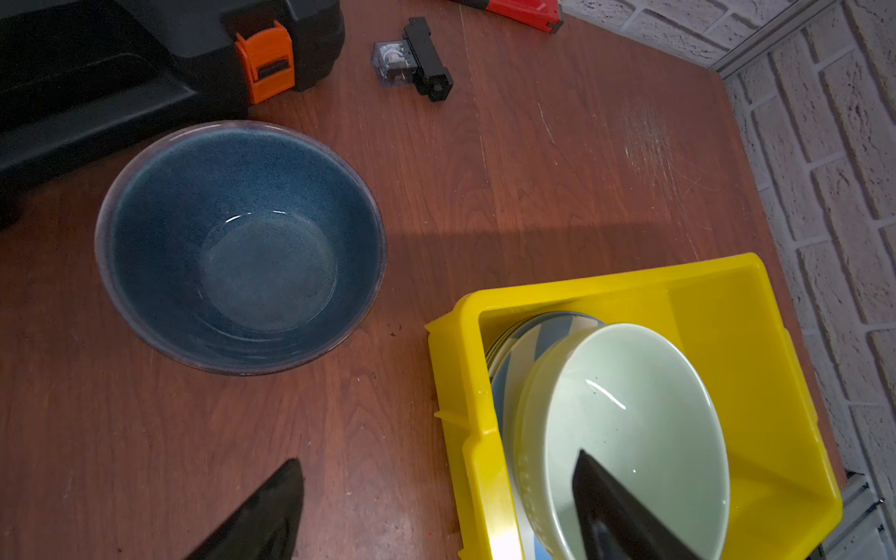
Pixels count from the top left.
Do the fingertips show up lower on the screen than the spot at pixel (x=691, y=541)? No
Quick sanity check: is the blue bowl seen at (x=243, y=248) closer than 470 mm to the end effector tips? Yes
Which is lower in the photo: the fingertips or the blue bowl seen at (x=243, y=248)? The fingertips
